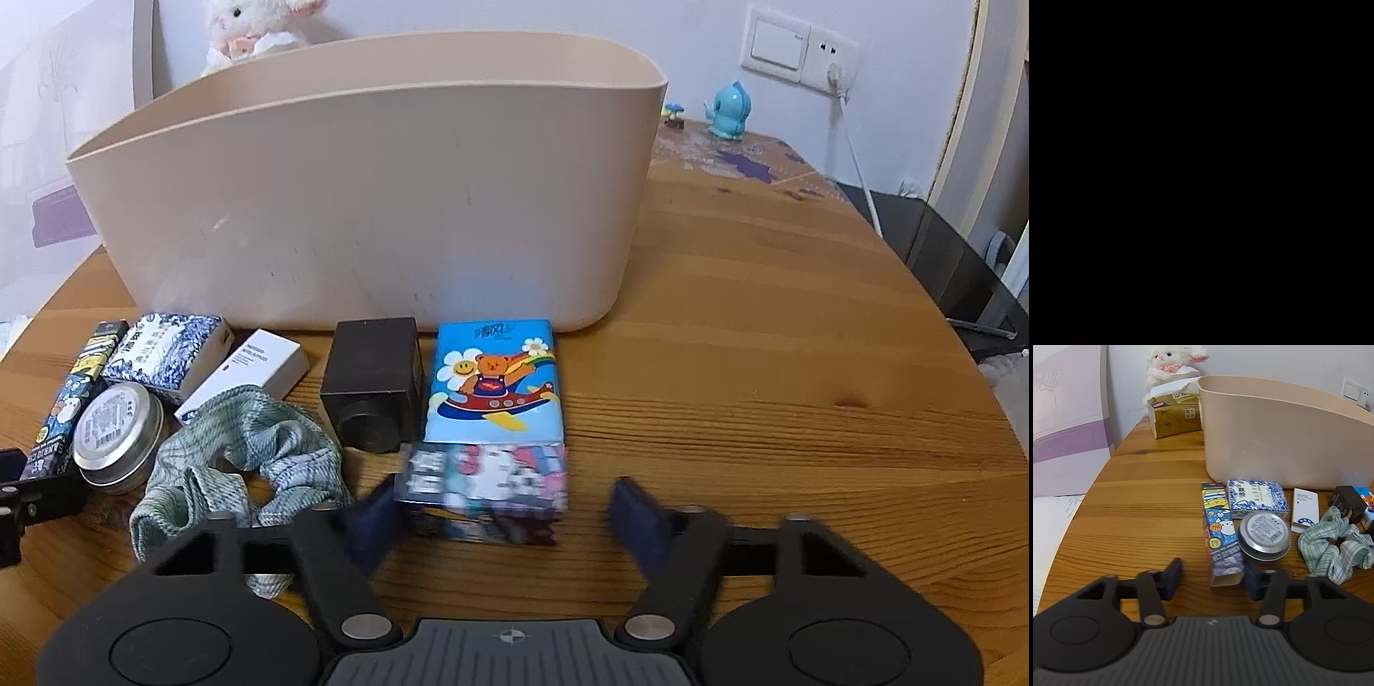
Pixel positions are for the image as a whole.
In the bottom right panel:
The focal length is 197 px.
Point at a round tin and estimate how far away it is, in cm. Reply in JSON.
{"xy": [1264, 535], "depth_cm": 16.7}
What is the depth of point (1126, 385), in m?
0.469
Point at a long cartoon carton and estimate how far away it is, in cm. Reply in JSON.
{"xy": [1221, 533], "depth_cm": 16.3}
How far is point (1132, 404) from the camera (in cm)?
51.7
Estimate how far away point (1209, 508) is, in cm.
18.4
